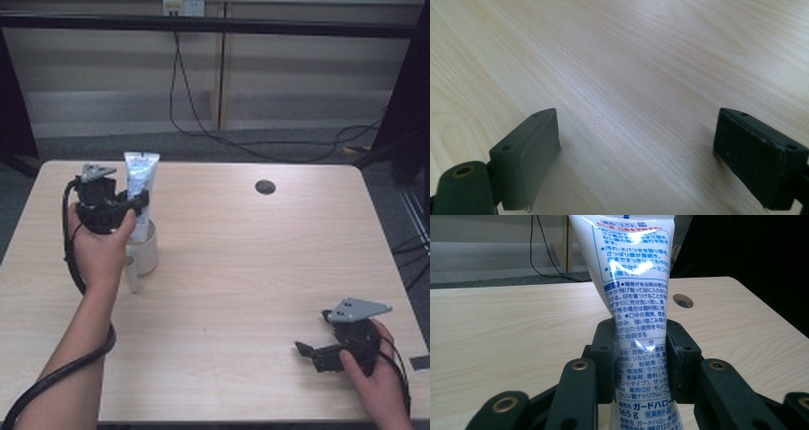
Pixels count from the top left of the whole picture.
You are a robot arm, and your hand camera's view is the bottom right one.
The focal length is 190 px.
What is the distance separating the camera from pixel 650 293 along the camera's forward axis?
0.292 ft

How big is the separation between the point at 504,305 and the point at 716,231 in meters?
1.335

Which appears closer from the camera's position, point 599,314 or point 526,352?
point 526,352

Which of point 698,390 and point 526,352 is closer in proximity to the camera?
point 698,390

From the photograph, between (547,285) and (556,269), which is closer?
(547,285)

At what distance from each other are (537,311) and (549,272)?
47.57 inches

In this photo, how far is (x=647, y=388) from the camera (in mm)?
82

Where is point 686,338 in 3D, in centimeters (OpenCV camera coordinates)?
(2.9, 0.7, 8.5)

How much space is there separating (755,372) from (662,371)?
333 millimetres

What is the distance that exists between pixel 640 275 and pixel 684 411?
232 millimetres

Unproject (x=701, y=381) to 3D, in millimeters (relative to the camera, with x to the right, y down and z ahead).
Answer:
(30, 21, 70)

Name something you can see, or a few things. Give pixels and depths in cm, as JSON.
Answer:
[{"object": "toothpaste tube", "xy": [635, 309], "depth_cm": 8.7}]

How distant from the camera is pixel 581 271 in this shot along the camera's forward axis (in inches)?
62.27

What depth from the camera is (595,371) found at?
67 millimetres

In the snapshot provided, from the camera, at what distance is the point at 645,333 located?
0.281 feet

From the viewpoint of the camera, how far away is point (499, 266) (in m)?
1.287

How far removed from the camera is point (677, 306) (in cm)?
41.5

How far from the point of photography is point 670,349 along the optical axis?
0.084 meters
